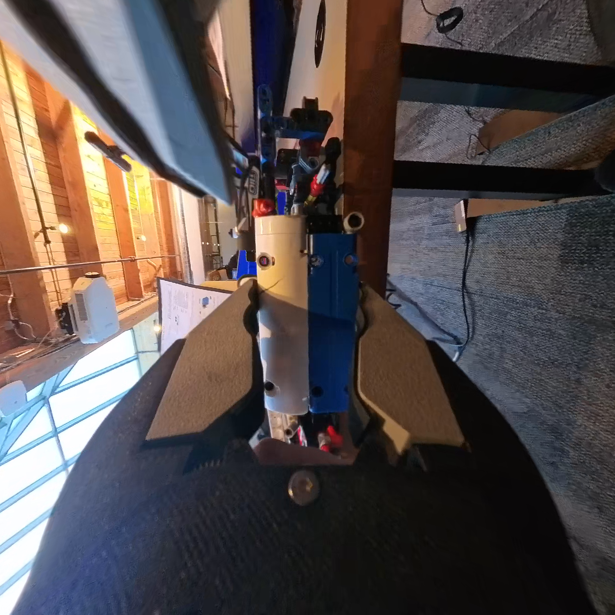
I'd like the distance from the camera to the blue panel at (331, 332). Report lengths in millimeters. Roughly is fine.
=> The depth is 125 mm.
whats closer to the camera point (392, 260) or the lego assembly at (283, 332)
=> The lego assembly at (283, 332) is nearer the lens.
What is the distance between the camera and point (80, 227) in millimeters? Roughly is fine.
=> Roughly 3953 mm from the viewpoint.
closest to cam between point (428, 25) and point (429, 48)?
=> point (429, 48)
How far does the camera sit from point (46, 185) in millimeters? Roughly is fine.
=> Maybe 3462 mm.
Camera distance of point (608, 106) in millimeters? Roughly is fine.
=> I'd say 535 mm.
